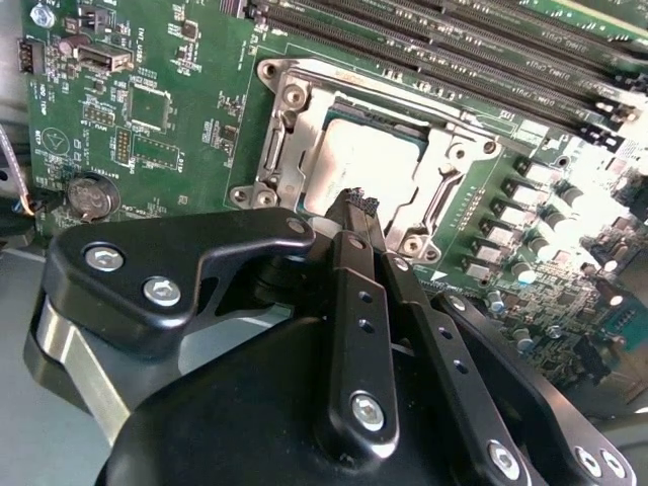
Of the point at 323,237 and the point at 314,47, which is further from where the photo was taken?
the point at 314,47

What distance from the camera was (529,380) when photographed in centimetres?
9.7

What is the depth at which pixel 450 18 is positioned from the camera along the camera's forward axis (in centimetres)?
14.0

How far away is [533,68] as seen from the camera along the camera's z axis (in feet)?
0.48

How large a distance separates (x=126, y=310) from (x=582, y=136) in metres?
0.17

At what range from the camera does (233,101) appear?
0.16 meters

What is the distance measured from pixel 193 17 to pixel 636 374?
0.26m

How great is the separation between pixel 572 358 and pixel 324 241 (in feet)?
0.59

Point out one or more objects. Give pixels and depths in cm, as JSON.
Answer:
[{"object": "cpu cover", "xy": [451, 137], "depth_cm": 15.9}]

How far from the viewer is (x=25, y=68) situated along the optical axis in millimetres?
157

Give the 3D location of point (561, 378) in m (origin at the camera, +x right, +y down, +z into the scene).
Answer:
(0.138, 0.079, 0.229)

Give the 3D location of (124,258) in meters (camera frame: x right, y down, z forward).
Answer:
(-0.038, 0.003, 0.075)

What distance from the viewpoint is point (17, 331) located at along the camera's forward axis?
166 millimetres

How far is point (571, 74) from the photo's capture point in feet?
0.48

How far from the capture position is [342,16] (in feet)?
0.47

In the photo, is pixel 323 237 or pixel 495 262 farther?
pixel 495 262

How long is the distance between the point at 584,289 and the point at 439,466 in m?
0.17
